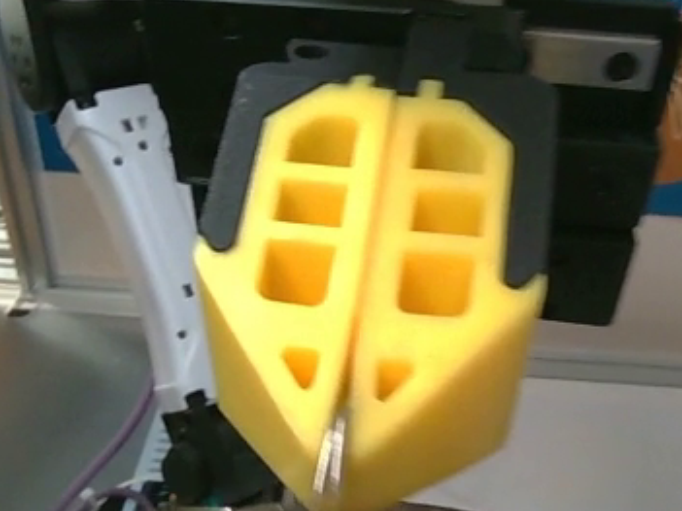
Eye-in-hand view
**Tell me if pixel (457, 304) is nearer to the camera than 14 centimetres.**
yes

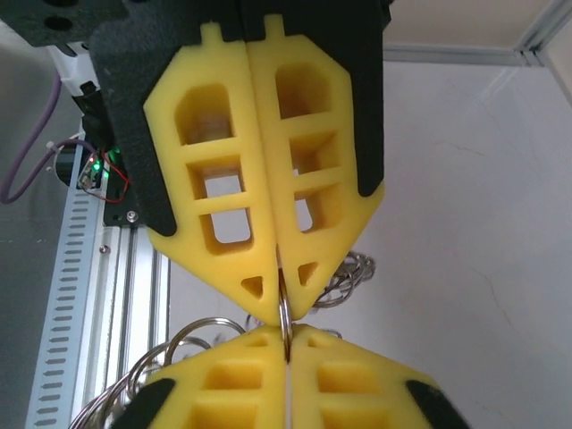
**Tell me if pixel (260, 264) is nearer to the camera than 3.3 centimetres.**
no

